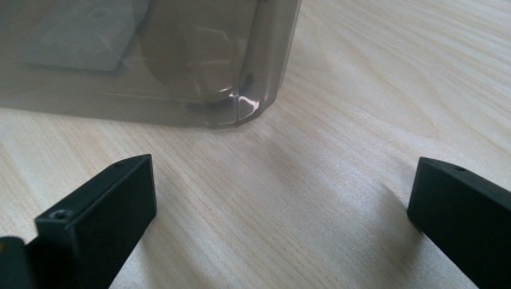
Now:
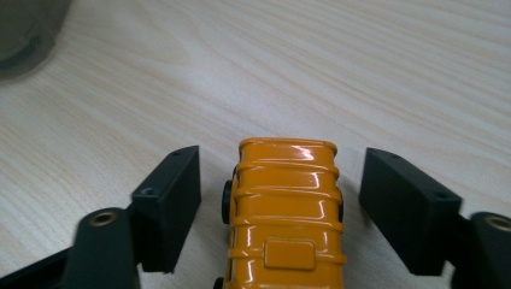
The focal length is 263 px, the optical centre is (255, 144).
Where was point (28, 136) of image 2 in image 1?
[261, 207]
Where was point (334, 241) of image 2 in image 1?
out of view
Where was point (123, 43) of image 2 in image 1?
[348, 96]
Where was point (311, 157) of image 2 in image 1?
out of view
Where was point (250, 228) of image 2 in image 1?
out of view
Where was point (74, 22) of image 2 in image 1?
[283, 59]
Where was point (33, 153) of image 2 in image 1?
[271, 233]
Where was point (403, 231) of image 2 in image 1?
on the gripper
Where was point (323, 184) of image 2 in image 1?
out of view
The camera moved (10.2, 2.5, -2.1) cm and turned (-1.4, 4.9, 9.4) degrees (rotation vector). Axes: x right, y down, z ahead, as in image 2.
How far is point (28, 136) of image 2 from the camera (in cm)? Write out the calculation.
Same point in image 1: (261, 207)
Lens distortion: small
Corrected for the turn = (261, 207) rotated by (1.4, -4.9, -9.4) degrees = (248, 200)
Parallax in x = 248 − 28 = 220 px
Pixels from centre = 248 − 255 = -7 px
Depth = (focal length × move right − pixels from centre × move ahead) ÷ parallax = (263 × 10.2 − (-7) × (-2.1)) ÷ 220 = (2682.6 − 14.7) ÷ 220 = 2667.9 ÷ 220 = 12.1 cm
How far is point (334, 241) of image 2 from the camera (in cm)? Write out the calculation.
Same point in image 1: out of view, so can't triangulate
Depth by eye ≈ 6.1 cm
